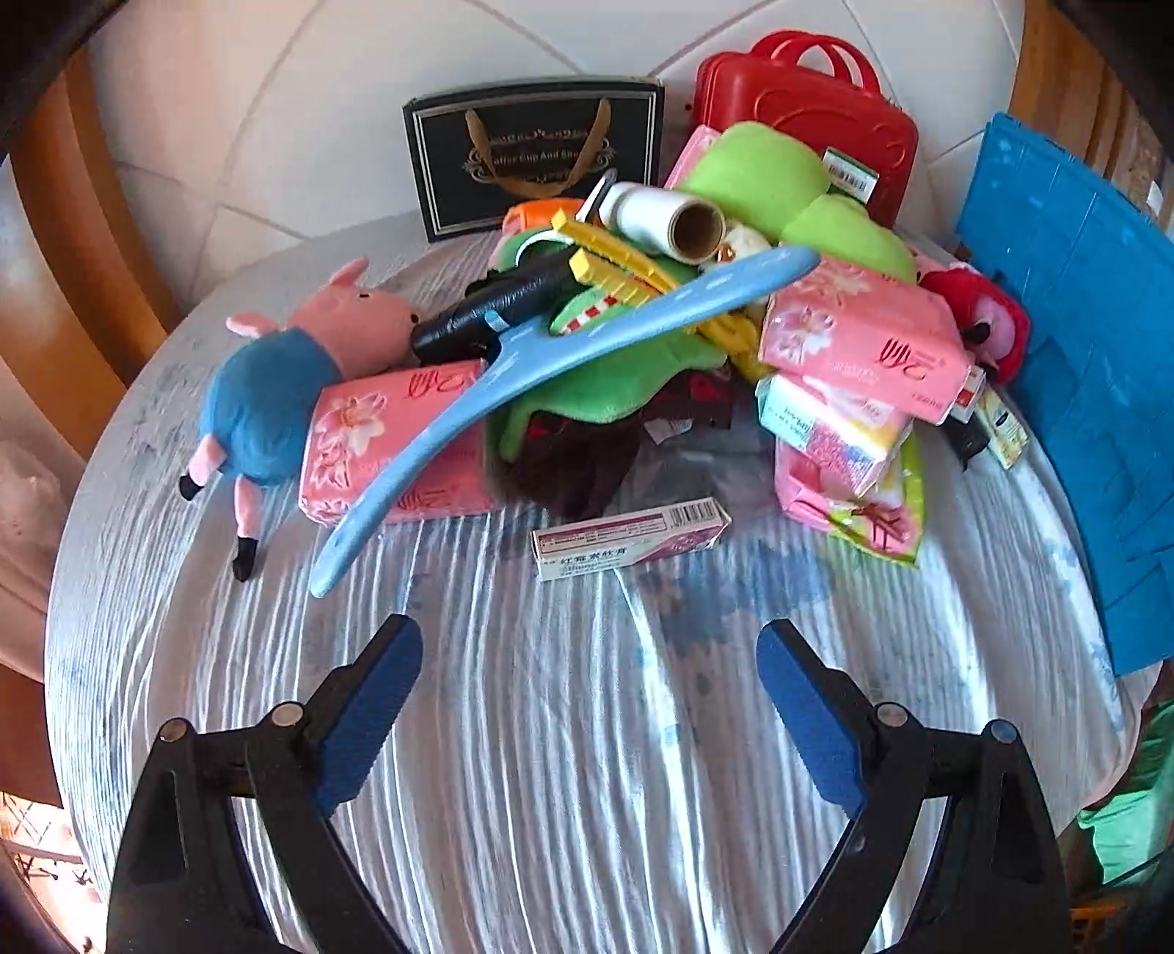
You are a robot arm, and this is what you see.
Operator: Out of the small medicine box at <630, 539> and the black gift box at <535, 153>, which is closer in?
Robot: small medicine box
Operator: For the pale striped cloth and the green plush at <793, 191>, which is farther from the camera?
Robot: green plush
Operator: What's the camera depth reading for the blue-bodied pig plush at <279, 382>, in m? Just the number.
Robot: 0.223
